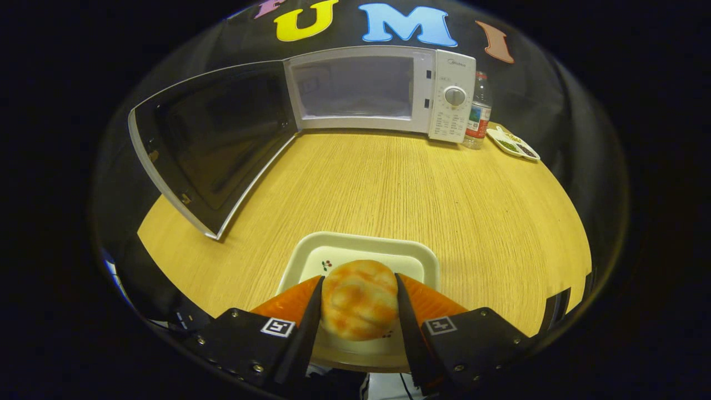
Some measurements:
Which is at less depth: the round orange-and-cream bun at pixel [359, 299] or the white microwave at pixel [452, 95]?
a) the round orange-and-cream bun
b) the white microwave
a)
Work out whether point [280, 131] or the white square plate at pixel [339, 250] is the more distant one.
a) point [280, 131]
b) the white square plate at pixel [339, 250]
a)
From the camera, how far is point [260, 226]?
a) 92.3 cm
b) 36.4 cm
c) 58.0 cm
d) 22.8 cm
d)
How much distance separates the camera from point [239, 116]?
a) 13.1 cm
b) 20.0 cm
b)
What's the range from the camera to point [367, 162]?
a) 30.7 cm
b) 44.7 cm
a)
